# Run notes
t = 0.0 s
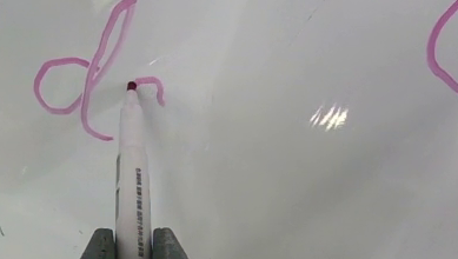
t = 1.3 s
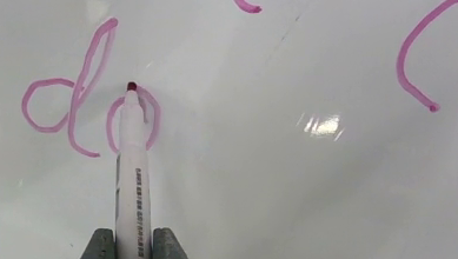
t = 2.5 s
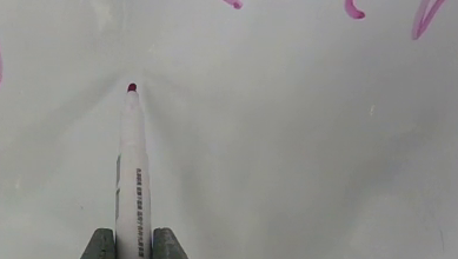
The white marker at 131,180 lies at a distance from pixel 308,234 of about eleven centimetres.
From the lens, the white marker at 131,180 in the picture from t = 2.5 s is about fourteen centimetres away.
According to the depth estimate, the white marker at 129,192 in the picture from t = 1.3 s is fourteen centimetres from the camera.
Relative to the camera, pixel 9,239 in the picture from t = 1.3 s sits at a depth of twenty-three centimetres.
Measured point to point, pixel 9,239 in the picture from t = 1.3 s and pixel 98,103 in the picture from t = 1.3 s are ten centimetres apart.
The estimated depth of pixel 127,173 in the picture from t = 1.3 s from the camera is fourteen centimetres.
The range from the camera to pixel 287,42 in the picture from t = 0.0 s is seventeen centimetres.
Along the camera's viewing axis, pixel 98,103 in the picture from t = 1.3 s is nineteen centimetres out.
